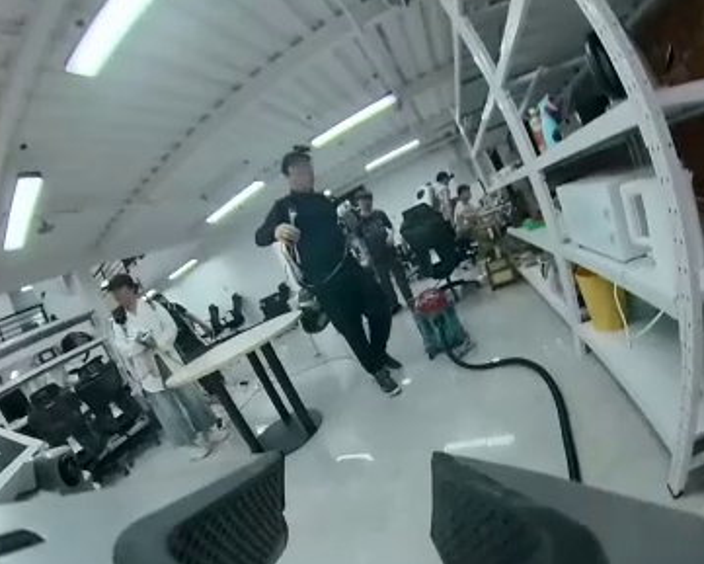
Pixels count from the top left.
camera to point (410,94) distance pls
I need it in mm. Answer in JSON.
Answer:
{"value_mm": 3886}
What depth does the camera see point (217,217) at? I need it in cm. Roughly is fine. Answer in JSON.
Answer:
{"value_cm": 457}
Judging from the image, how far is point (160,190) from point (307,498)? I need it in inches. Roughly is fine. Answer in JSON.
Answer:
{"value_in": 145}
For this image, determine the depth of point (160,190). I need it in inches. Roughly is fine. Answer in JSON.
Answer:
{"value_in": 128}
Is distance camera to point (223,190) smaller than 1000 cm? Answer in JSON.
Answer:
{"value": true}
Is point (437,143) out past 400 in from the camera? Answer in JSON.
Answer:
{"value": false}
